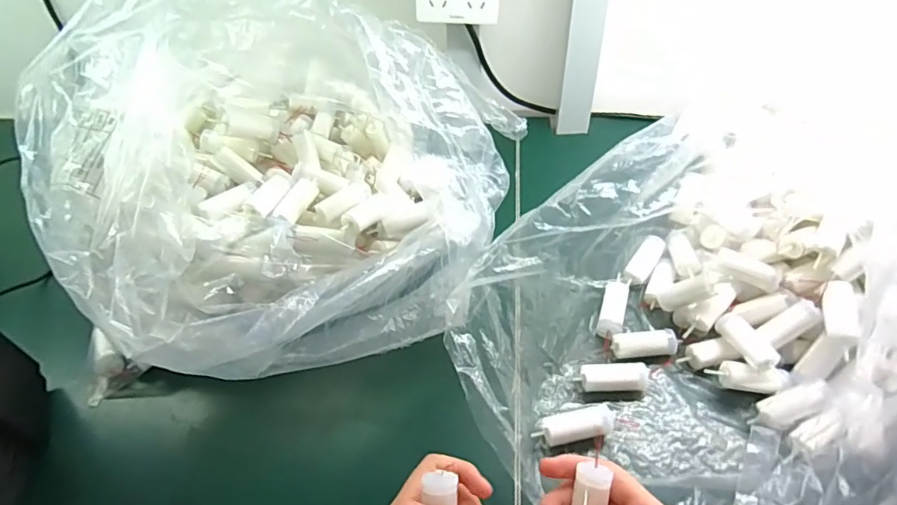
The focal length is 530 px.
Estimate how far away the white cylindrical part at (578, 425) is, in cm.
39.0
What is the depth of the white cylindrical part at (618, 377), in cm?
41.7
